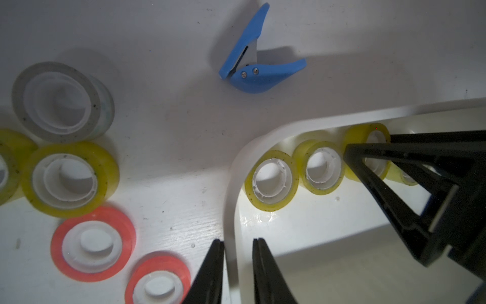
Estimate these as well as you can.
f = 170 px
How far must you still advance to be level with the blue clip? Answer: Approximately 0.070 metres.
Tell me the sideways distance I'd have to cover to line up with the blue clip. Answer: Right 0.010 metres.
